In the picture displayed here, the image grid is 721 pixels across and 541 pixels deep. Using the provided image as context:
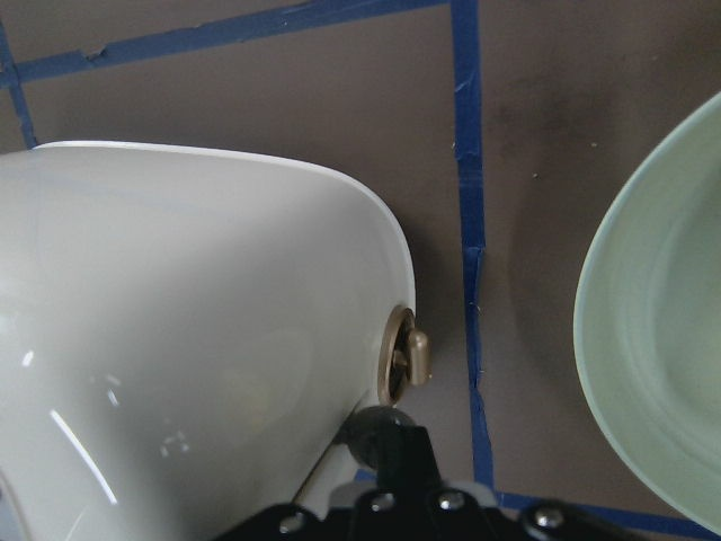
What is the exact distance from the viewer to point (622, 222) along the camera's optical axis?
18.5cm

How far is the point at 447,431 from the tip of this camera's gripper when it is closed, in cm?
11.1

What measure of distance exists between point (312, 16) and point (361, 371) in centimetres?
14.5

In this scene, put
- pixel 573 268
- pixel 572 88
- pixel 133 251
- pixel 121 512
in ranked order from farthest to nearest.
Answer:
1. pixel 573 268
2. pixel 572 88
3. pixel 133 251
4. pixel 121 512

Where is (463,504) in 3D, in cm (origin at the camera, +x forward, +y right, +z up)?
(11.2, 2.1, -5.1)

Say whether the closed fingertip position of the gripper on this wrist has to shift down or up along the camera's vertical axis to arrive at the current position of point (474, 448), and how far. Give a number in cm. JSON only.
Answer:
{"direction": "down", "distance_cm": 3.1}

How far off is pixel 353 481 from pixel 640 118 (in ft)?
0.519

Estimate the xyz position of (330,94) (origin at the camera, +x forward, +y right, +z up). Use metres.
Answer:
(0.223, -0.016, 0.074)

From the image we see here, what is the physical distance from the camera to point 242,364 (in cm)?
12.6

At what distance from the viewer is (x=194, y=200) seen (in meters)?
0.165

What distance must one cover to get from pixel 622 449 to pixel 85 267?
0.200 meters

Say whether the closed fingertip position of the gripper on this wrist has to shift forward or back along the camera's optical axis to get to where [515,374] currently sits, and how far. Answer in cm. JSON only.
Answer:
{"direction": "forward", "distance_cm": 8.0}

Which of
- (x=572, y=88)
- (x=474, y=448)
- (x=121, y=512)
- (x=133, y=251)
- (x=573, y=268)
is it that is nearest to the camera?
(x=121, y=512)

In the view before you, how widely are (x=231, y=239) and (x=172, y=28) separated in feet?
0.480

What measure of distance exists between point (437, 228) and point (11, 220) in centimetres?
15.4

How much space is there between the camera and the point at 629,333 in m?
0.206

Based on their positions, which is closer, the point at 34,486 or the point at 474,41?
the point at 34,486

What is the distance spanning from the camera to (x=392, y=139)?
0.220m

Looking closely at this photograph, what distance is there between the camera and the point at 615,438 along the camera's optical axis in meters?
0.206

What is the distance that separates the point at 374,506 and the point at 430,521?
12 millimetres

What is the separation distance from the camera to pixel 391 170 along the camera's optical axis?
226 mm

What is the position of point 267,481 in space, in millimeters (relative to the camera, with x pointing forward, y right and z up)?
(128, -24, -53)

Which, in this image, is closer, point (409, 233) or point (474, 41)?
point (474, 41)

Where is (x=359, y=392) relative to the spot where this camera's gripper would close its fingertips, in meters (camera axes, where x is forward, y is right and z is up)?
(0.010, -0.013, 0.019)

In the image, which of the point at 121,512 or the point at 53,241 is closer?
the point at 121,512

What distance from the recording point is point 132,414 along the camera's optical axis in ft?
0.347

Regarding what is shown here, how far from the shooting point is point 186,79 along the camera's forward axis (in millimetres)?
245
